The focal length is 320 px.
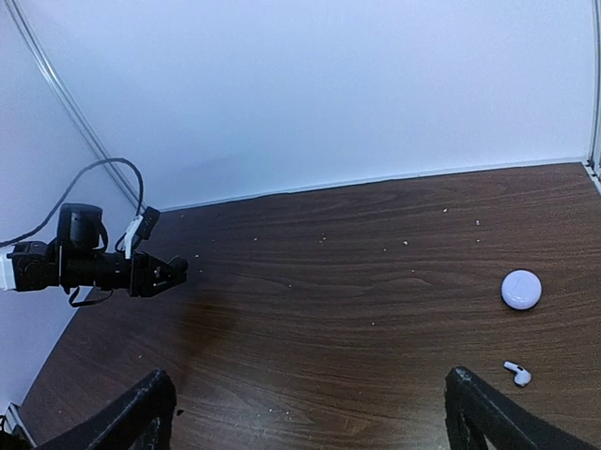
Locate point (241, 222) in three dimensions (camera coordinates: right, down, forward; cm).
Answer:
(-13.3, 0.0, 66.0)

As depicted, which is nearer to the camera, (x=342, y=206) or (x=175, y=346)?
(x=175, y=346)

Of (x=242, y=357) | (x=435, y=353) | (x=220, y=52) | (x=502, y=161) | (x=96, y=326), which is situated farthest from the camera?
(x=96, y=326)

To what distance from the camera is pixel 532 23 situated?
0.326 metres

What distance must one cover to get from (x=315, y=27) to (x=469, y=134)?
314 millimetres

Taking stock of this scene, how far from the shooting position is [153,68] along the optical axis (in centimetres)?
58.7

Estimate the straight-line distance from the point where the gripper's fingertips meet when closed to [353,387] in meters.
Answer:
0.265

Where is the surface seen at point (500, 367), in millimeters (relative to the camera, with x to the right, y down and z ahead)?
(203, 151, 264)

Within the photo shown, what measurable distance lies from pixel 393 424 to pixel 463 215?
12.34 inches

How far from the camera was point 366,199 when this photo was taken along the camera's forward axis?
1.835 feet

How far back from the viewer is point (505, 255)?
360mm

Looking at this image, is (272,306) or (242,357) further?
(272,306)

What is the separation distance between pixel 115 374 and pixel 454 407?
0.574 metres

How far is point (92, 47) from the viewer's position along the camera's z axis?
0.578 metres

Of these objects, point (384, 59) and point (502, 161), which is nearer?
point (384, 59)

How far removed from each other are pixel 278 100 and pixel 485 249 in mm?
435

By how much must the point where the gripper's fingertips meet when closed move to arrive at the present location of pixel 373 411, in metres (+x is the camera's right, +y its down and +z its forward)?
(0.070, 0.143, 0.197)

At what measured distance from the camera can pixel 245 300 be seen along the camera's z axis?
483 millimetres

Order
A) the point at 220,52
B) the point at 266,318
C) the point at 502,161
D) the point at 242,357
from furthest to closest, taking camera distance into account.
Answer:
the point at 220,52 → the point at 502,161 → the point at 266,318 → the point at 242,357

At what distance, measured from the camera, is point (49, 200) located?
66.5 centimetres

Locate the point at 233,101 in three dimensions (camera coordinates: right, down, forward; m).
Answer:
(-0.143, -0.242, 0.594)

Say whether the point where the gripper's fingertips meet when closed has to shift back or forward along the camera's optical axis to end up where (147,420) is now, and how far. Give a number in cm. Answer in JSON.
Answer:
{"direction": "back", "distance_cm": 1.9}

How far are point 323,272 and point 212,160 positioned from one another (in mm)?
410

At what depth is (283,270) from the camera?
19.82 inches

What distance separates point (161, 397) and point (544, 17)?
1.925 feet

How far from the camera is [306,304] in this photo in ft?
1.422

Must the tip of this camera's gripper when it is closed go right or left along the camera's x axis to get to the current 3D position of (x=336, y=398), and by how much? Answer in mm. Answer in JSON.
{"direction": "right", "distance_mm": 33}
